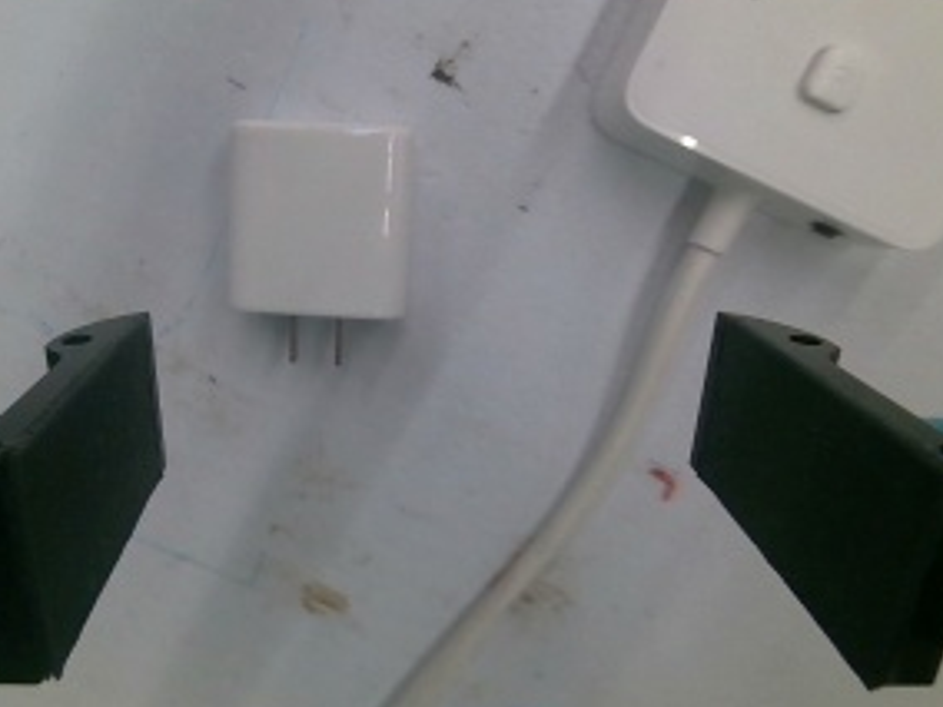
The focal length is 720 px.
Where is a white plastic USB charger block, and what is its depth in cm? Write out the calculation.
Pixel: (320, 174)
Opposite edges: (318, 317), (323, 125)
Apparent span = sqrt((323 - 318)**2 + (317 - 125)**2) = 192 px
True span ~ 4.7 cm
Distance = focal length * true span / apparent span = 720 * 4.7 / 192 = 17.6 cm
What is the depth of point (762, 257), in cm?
20.2
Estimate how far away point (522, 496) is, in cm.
22.0
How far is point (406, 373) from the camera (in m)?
0.215
